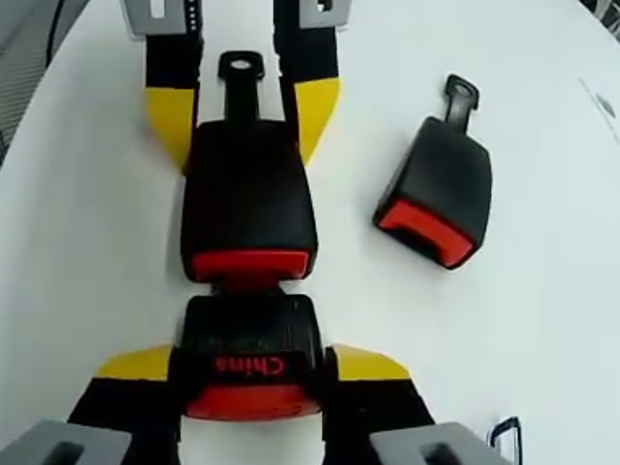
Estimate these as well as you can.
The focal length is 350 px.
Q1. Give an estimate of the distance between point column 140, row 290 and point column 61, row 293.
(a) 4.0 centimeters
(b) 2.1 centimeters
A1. a

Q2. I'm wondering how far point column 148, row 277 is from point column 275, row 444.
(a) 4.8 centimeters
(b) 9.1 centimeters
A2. b

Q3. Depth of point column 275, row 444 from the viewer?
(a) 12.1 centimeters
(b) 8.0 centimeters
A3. a

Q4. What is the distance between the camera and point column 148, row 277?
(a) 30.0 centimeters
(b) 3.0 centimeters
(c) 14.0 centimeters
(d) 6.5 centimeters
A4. c

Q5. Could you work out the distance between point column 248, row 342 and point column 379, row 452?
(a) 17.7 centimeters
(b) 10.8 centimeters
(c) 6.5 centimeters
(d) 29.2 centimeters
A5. c

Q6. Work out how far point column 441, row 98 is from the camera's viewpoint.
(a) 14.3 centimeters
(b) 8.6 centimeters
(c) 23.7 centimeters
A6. c

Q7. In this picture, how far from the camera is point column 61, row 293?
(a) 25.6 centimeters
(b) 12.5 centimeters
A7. b

